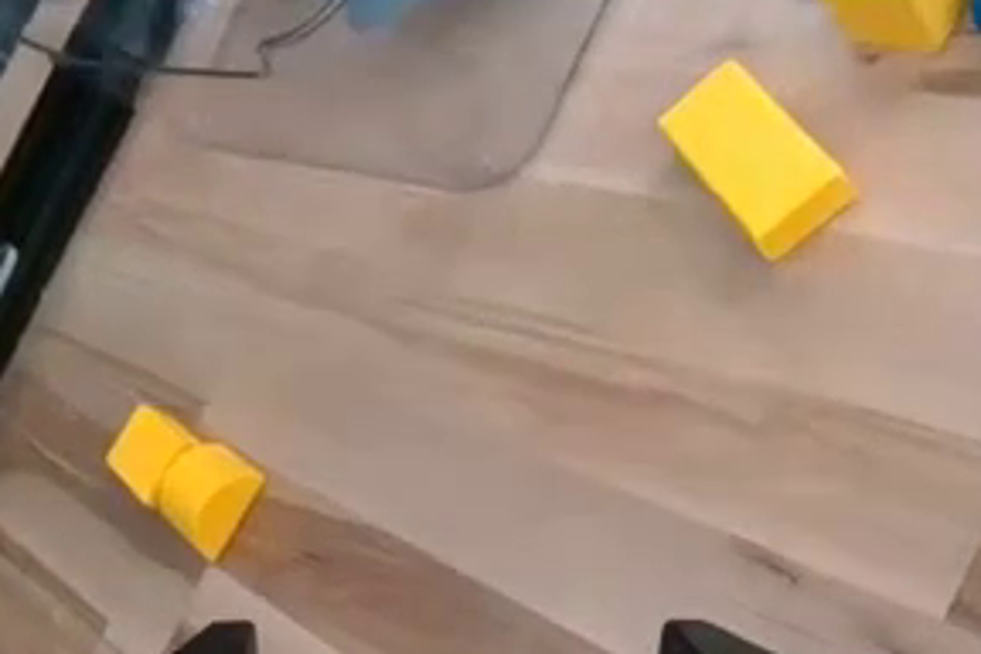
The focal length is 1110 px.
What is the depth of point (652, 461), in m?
0.32
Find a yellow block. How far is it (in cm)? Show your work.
Position in the image: (761, 161)
Opposite edges: (716, 192), (794, 126)
Size in the image = √((794 − 716)² + (192 − 126)²) = 102 px
True size ≈ 2.8 cm
Depth = focal length × true size ÷ size in the image = 1110 × 2.8 ÷ 102 = 30.5 cm
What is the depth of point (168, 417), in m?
0.47
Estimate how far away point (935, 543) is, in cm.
26.7
